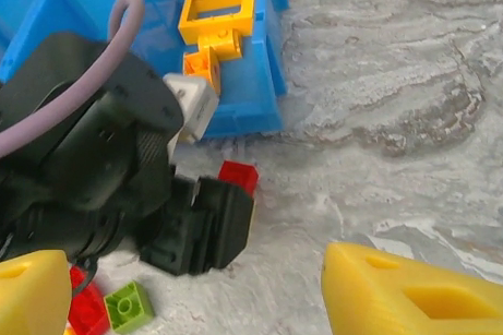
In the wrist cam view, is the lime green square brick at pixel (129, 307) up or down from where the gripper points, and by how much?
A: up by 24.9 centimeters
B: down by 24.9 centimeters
B
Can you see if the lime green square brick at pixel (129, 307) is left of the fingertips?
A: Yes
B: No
A
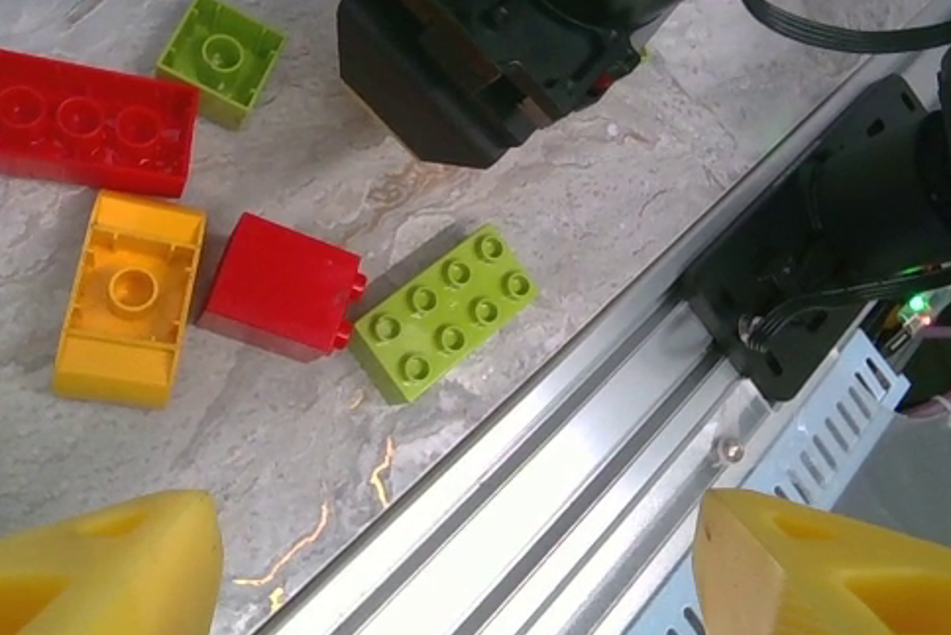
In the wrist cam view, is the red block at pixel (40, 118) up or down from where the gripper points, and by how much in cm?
up by 0.9 centimeters
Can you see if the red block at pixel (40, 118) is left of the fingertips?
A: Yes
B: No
A
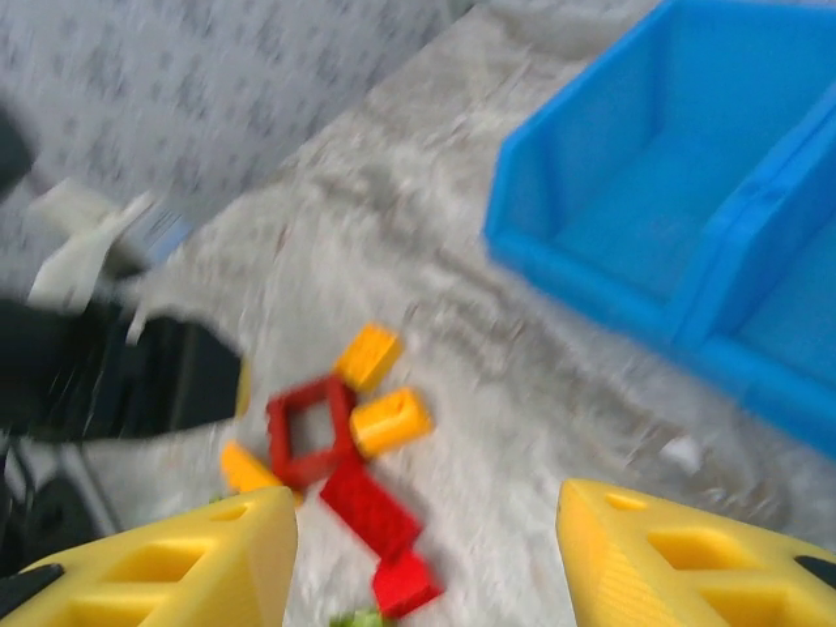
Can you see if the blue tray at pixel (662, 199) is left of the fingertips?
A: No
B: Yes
A
